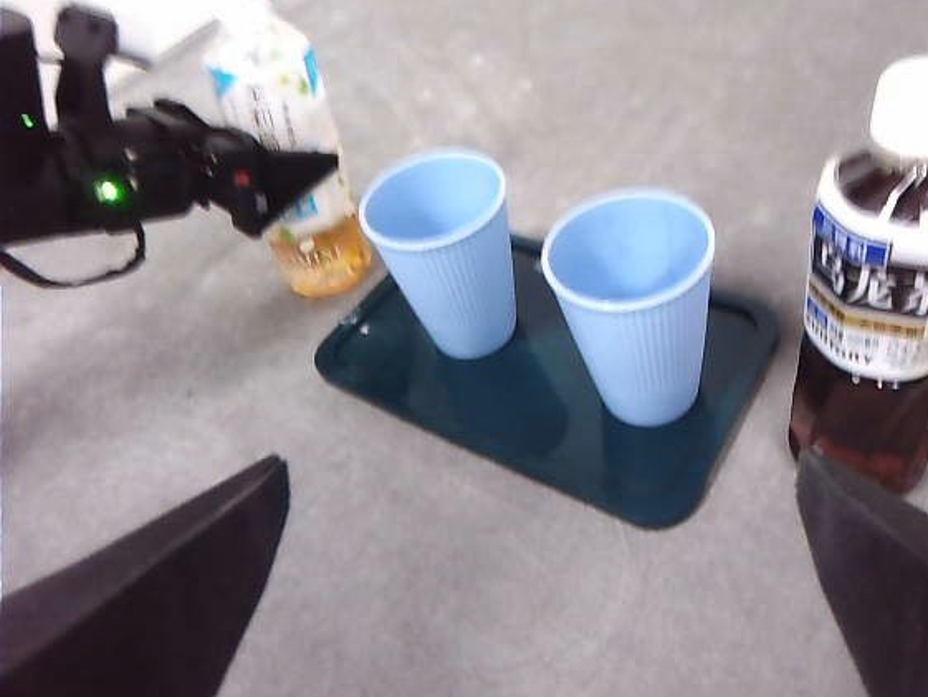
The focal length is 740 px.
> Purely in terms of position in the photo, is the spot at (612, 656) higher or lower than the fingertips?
Lower
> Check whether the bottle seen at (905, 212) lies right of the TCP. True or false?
True
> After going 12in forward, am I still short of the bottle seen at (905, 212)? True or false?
False
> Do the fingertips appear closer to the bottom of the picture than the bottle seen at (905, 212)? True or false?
True
